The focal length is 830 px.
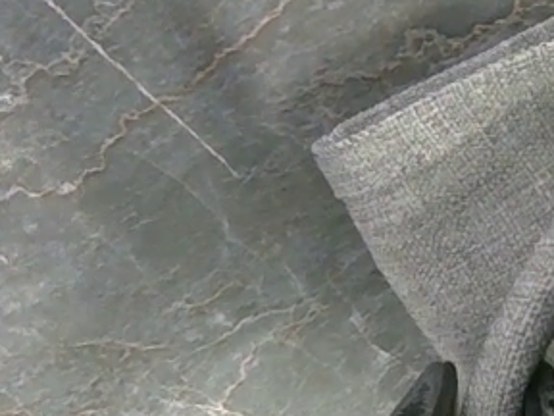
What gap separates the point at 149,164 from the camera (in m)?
0.159

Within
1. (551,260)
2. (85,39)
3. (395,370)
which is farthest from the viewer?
(395,370)

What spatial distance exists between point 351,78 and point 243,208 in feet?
0.103

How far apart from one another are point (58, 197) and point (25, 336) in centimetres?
2.7

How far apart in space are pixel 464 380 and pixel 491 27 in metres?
0.069

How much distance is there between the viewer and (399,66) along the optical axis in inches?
6.19

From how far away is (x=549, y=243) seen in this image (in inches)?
5.27

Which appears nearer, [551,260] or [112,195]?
[551,260]

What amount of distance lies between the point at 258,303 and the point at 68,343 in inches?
1.36

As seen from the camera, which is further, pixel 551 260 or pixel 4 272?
pixel 4 272

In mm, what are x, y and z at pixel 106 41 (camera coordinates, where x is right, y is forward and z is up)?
(-27, 153, 27)

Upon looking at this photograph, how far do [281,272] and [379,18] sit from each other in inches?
2.02

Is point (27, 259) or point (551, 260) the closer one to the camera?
point (551, 260)

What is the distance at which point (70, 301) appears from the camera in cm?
16.4

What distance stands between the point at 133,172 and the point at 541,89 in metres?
0.075

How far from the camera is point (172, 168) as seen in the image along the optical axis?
0.159 metres

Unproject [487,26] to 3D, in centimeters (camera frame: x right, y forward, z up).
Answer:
(4.0, 15.6, 3.5)

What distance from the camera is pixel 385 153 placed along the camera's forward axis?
15.5cm

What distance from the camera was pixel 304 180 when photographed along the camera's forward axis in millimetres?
162

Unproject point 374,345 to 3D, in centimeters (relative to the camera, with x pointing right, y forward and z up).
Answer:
(2.0, 17.2, -2.8)

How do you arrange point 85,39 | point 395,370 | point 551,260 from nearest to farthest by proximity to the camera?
point 551,260
point 85,39
point 395,370

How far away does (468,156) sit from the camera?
0.156 metres

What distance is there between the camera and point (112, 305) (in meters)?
0.165
